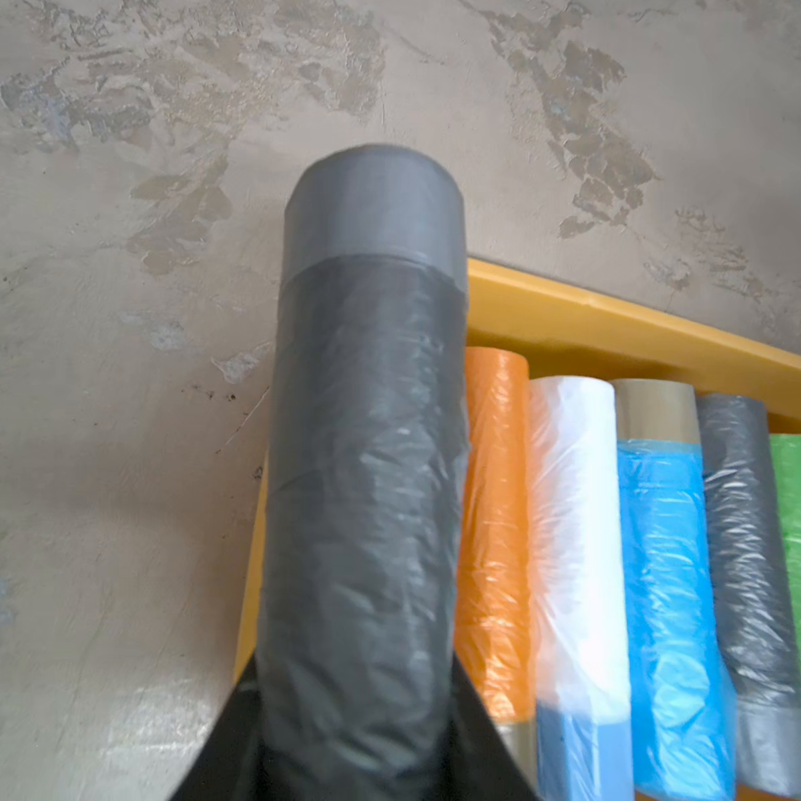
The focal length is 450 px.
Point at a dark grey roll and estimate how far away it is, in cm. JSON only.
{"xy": [368, 440], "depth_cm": 7.4}
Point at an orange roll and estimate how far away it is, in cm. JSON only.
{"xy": [492, 605], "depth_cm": 15.5}
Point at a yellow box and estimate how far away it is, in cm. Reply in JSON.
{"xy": [573, 329], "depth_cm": 22.2}
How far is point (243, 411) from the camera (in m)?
0.223
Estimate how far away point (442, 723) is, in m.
0.066
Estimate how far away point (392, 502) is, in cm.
7.1
